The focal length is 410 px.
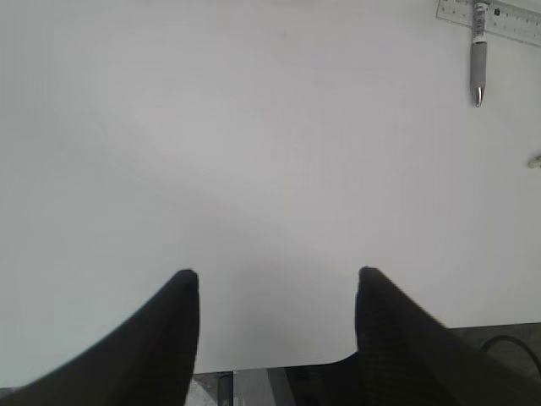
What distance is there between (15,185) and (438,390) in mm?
350

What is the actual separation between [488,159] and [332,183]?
0.146m

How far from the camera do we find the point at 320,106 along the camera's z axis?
0.359 meters

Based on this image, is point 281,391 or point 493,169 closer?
point 493,169

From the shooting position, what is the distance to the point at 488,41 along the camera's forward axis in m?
0.375

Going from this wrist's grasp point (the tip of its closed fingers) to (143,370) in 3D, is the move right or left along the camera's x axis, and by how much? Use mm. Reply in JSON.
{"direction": "left", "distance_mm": 24}

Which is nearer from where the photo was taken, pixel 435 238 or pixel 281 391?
pixel 435 238

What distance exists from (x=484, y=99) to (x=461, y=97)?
0.072 ft

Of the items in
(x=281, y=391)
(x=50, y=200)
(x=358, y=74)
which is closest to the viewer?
(x=50, y=200)

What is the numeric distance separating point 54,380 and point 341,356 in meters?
0.342

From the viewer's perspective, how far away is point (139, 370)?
0.071 metres

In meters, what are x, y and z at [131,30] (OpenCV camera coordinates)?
(-0.112, -0.127, 0.336)

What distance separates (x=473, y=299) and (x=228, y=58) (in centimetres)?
30.9

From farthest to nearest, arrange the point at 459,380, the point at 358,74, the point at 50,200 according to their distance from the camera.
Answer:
the point at 358,74 > the point at 50,200 > the point at 459,380

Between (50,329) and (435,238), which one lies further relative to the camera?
(435,238)

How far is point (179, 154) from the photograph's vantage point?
1.133ft

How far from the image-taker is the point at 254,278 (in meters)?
0.359

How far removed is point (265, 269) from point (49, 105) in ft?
0.718

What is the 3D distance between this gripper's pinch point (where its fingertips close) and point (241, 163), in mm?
239

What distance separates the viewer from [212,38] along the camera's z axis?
1.129ft

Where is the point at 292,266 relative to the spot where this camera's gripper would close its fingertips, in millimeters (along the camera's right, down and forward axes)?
(17, 35, 242)

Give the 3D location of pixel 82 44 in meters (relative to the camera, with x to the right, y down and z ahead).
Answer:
(-0.149, -0.114, 0.332)

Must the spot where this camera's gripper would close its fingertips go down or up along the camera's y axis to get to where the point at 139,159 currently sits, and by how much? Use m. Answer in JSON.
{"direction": "up", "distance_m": 0.056}

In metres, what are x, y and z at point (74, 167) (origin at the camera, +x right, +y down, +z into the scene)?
(-0.157, -0.018, 0.335)

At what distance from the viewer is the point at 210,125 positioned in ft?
1.139

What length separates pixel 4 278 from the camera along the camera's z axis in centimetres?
33.3

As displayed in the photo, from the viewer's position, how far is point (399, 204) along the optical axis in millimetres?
373
